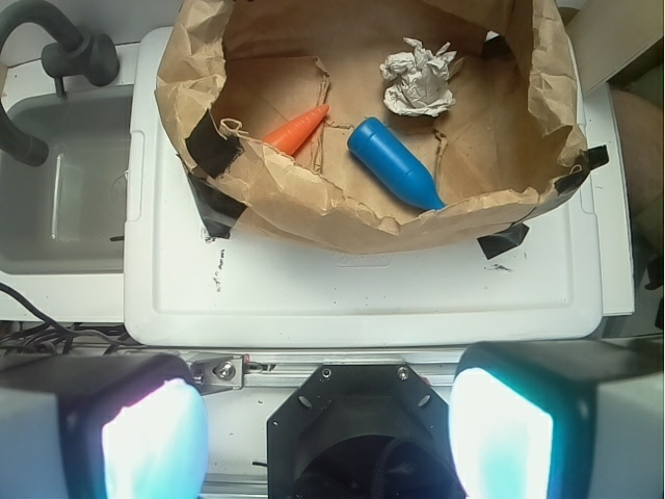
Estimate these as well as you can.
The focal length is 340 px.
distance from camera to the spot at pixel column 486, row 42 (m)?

about 0.285 m

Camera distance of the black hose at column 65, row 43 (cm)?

about 27.8 cm

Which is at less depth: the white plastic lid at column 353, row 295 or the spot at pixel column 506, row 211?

the spot at pixel column 506, row 211

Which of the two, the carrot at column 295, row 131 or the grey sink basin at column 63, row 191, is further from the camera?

the grey sink basin

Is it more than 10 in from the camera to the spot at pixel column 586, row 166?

no

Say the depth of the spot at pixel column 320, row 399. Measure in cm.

about 26.5 cm

